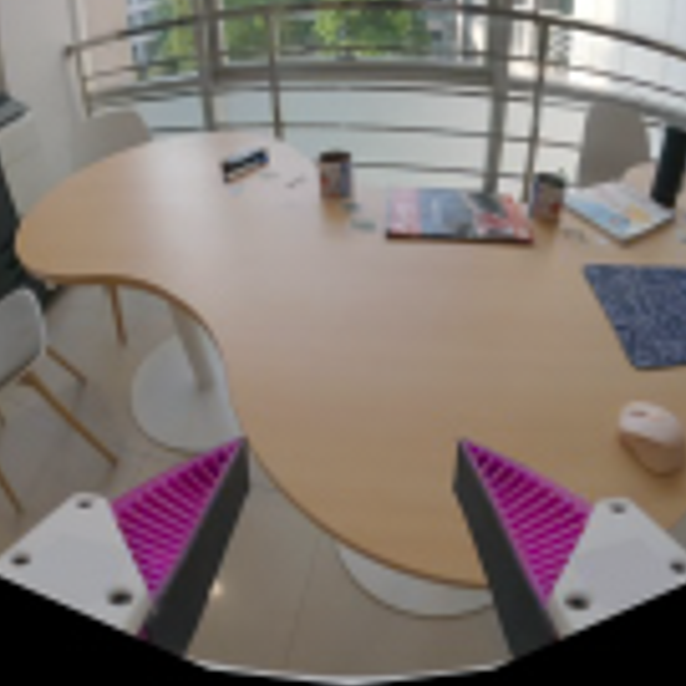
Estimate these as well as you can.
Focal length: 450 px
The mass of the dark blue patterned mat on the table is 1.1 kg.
### distance from camera to the blue-grey mouse mat located at <663, 312>? Answer in a sentence.
The camera sees the blue-grey mouse mat located at <663, 312> at a depth of 0.583 metres.

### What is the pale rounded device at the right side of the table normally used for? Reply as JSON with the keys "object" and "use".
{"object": "computer mouse", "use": "moving a pointer and clicking on a computer"}

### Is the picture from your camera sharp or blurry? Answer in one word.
Blurry

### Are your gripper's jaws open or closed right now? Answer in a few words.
They are open.

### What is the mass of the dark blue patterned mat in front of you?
The dark blue patterned mat has a mass of 1.1 kg.

